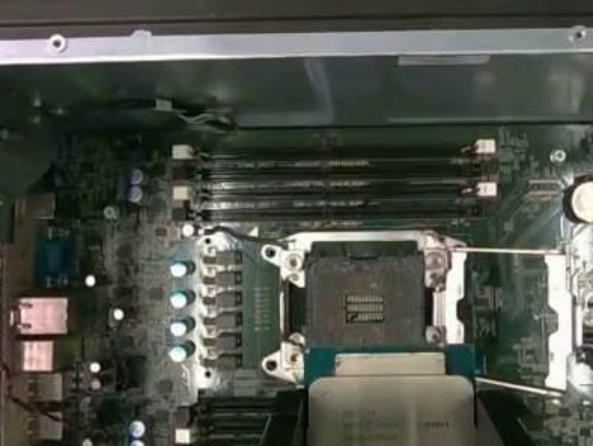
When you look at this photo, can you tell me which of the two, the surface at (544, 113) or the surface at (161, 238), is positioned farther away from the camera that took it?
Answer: the surface at (161, 238)
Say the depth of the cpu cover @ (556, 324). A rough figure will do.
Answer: 288 millimeters
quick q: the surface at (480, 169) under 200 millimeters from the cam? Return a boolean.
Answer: false
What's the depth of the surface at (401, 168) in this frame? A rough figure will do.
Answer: 296 millimeters
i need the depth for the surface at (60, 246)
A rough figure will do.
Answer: 313 millimeters
